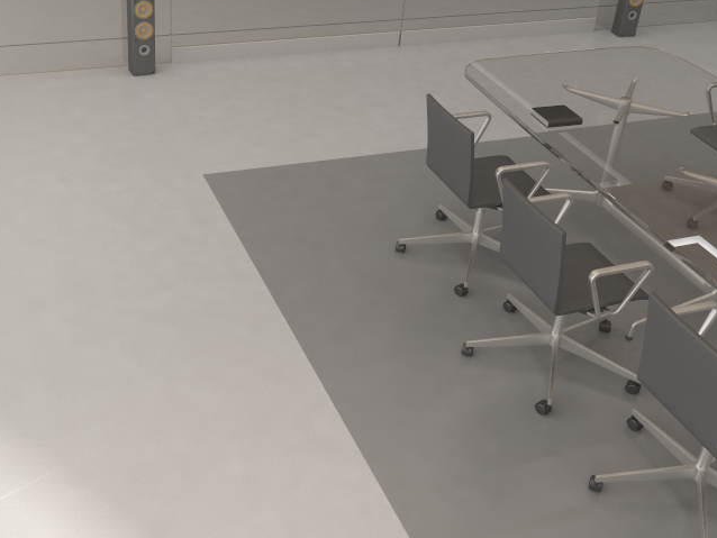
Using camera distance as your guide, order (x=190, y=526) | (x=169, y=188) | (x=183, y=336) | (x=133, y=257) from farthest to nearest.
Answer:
(x=169, y=188)
(x=133, y=257)
(x=183, y=336)
(x=190, y=526)

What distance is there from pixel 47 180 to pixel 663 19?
17.5 ft

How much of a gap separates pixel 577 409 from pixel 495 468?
52cm

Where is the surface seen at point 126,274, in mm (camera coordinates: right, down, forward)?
(-1067, 26, 4553)

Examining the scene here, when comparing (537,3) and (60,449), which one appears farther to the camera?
(537,3)

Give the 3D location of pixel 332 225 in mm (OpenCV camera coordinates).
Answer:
(-135, -224, 5071)

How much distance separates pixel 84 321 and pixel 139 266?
0.47m

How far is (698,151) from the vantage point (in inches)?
177

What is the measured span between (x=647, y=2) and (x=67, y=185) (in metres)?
5.07

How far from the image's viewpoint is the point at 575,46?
758 centimetres

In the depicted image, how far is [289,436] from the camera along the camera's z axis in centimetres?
379

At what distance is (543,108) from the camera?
4.67 meters

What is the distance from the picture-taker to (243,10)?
6635 millimetres

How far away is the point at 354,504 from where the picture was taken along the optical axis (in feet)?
11.6

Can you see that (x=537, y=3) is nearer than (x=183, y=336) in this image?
No

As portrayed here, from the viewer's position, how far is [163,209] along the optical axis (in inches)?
199

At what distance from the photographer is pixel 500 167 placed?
172 inches

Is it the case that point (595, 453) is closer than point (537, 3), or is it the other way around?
point (595, 453)

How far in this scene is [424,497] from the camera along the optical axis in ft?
11.8

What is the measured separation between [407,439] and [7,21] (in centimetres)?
393

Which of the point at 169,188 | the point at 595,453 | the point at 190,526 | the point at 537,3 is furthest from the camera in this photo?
the point at 537,3

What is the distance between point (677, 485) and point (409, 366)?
1.11 metres

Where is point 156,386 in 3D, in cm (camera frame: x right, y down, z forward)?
(-80, 46, 394)
